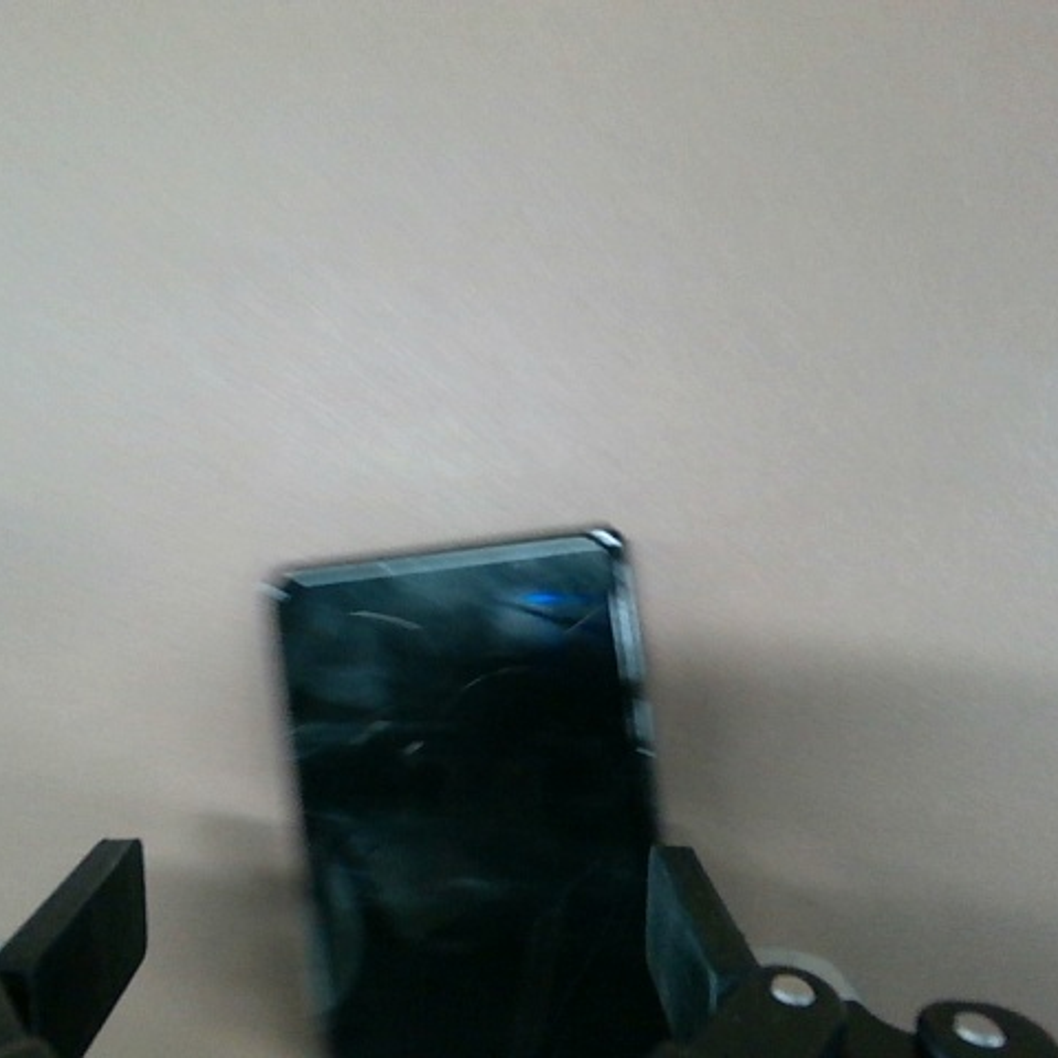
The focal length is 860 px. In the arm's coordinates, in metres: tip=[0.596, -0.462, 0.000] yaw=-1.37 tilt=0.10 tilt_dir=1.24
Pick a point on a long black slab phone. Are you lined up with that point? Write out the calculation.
Long black slab phone: pixel (468, 794)
Spot straight below the gripper: (401, 853)
Error right in the image ≈ 0.013 m
Error up in the image ≈ 0.012 m
Image right, in the arm's axes = (cos(yaw), sin(yaw)) = (cos(-1.37), sin(-1.37)) = (0.199, -0.980)
Image up, in the arm's axes = (-sin(yaw), cos(yaw)) = (0.980, 0.199)
Move = error right · image right + error up · image up = 0.013 · (0.199, -0.980) + 0.012 · (0.980, 0.199) = (0.014, -0.010) m
Target = tip + move = (0.596, -0.462) + (0.014, -0.010) = (0.610, -0.472) m
Length of the move = √(0.014² + (-0.010)²) = 0.017 m
Lined up (within 0.02 m)? 0.017 < 0.02, so yes
